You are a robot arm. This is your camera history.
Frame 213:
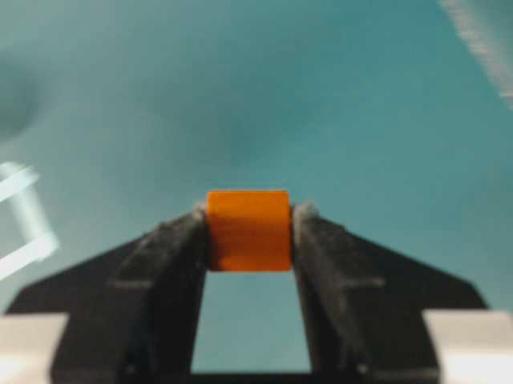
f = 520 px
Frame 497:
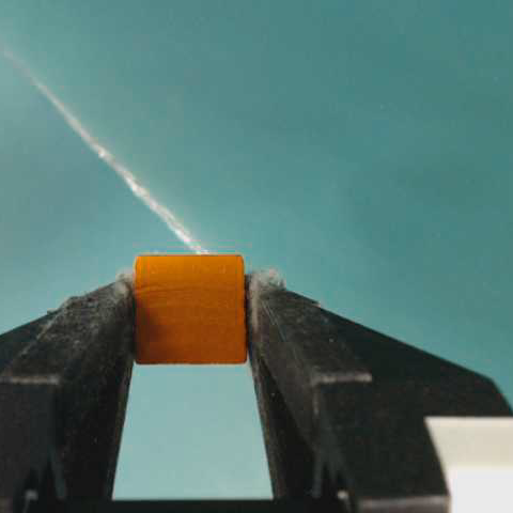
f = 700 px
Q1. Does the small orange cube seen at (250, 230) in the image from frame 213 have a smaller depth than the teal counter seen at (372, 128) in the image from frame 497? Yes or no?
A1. Yes

